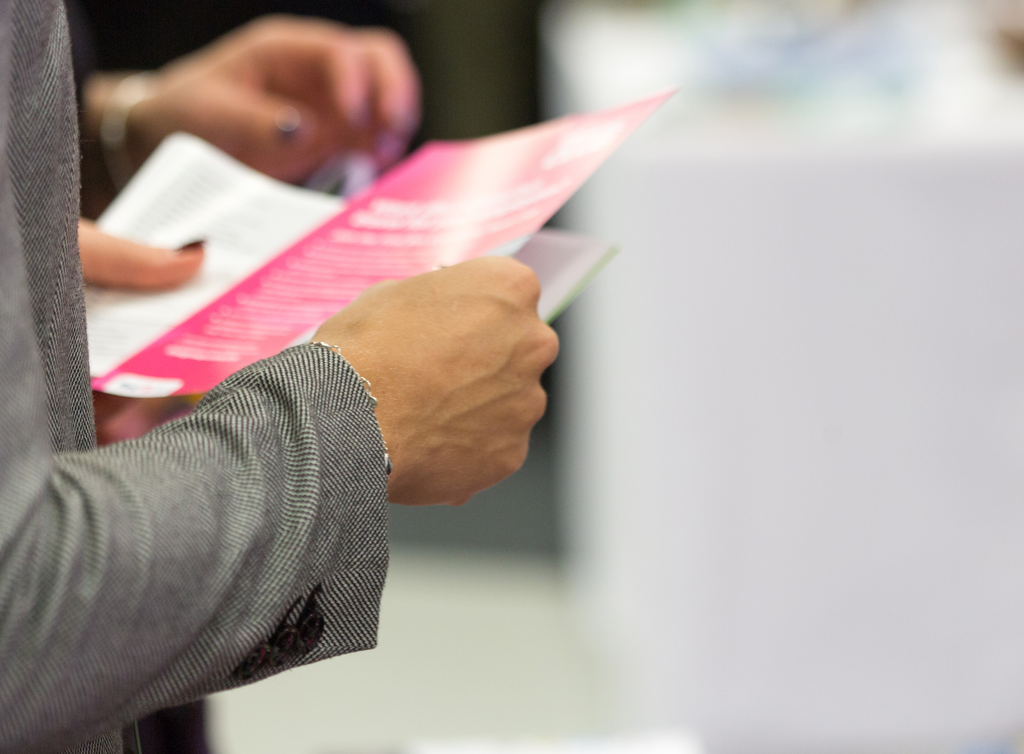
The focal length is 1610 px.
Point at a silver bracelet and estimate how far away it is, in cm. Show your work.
Pixel: (369, 393)
Opposite edges: (330, 343), (393, 467)
Size in the image = √((393 − 330)² + (467 − 343)²) = 139 px
Physical size ≈ 5.3 cm
Distance = focal length × physical size ÷ size in the image = 1610 × 5.3 ÷ 139 = 61.4 cm
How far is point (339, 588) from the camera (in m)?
0.610
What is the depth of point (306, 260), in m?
0.748
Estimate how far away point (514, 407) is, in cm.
66.6
